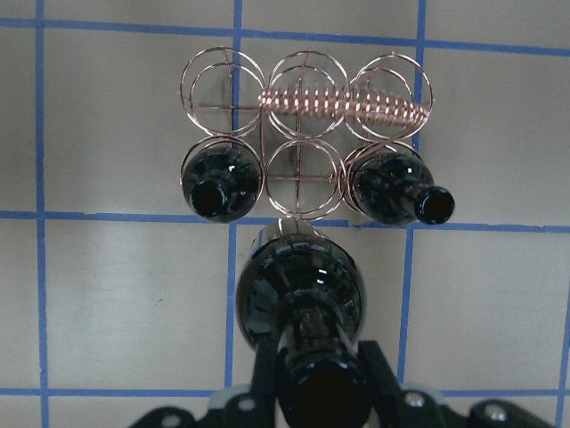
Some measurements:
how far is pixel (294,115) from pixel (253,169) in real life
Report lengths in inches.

7.1in

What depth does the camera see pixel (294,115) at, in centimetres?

53.6cm

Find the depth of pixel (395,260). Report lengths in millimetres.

561mm

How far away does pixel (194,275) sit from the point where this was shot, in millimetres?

547mm

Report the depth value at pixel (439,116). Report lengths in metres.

0.547m

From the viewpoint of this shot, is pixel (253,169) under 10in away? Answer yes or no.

No

